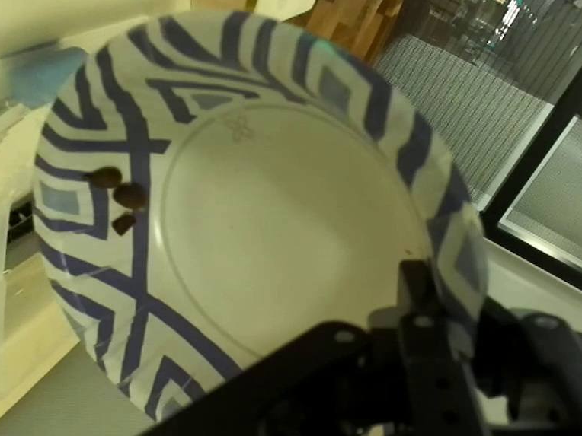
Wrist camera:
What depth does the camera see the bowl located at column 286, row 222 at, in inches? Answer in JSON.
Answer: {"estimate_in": 7.6}
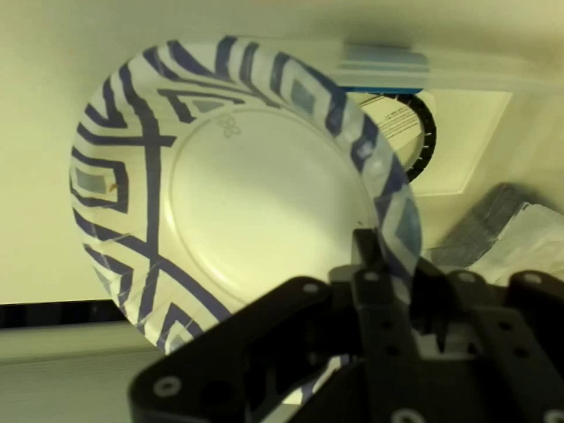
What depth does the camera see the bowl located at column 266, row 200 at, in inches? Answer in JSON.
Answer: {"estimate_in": 7.9}
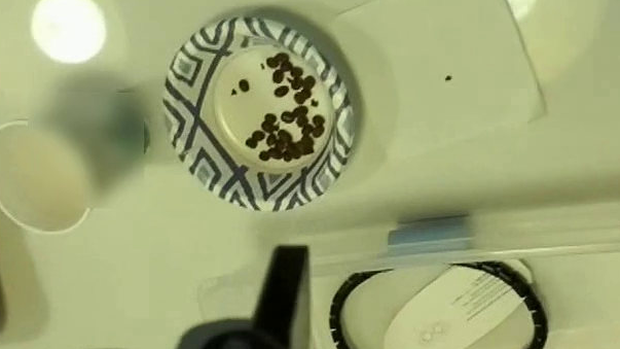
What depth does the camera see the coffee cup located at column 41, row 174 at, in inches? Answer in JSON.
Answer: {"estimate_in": 23.9}
